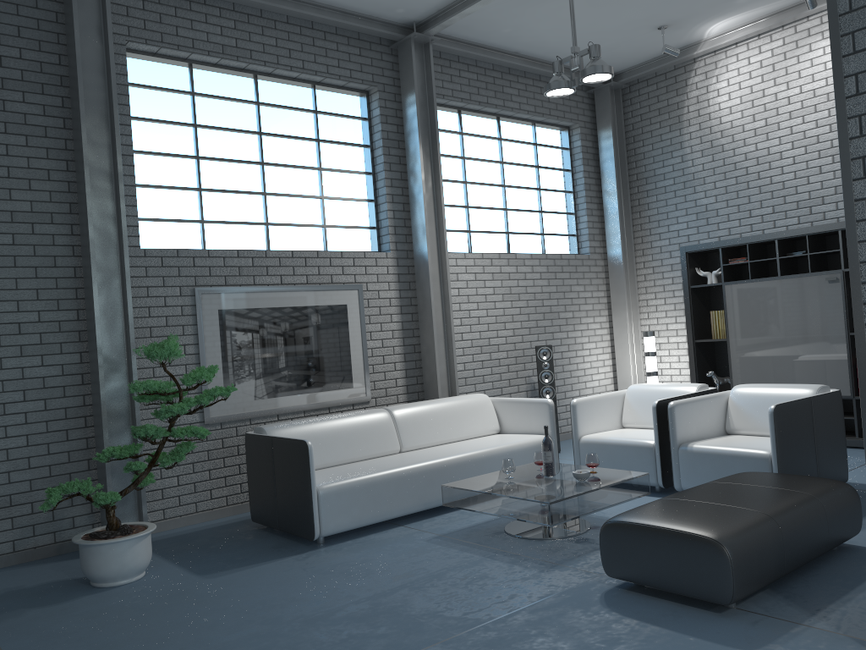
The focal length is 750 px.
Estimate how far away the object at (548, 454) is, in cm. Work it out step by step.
Endpoints: (546, 425), (550, 477)
Real size ≈ 32.6 cm
Size in the image = √((550 − 546)² + (477 − 425)²) = 52 px
Distance = focal length × real size / size in the image = 750 × 32.6 / 52 = 470.2 cm
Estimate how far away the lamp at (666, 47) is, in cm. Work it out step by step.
Endpoints: (659, 26), (674, 57)
Real size ≈ 33.5 cm
Size in the image = √((674 − 659)² + (57 − 26)²) = 34 px
Distance = focal length × real size / size in the image = 750 × 33.5 / 34 = 739.0 cm
